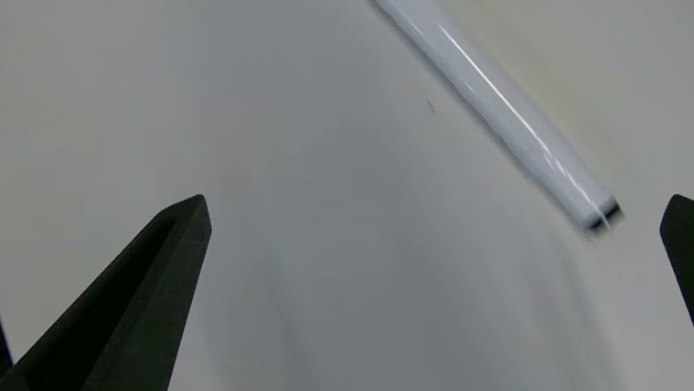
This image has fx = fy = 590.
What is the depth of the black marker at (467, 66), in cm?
22.3
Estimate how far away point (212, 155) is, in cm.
23.8
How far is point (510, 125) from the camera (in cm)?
22.8
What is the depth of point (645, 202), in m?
0.223
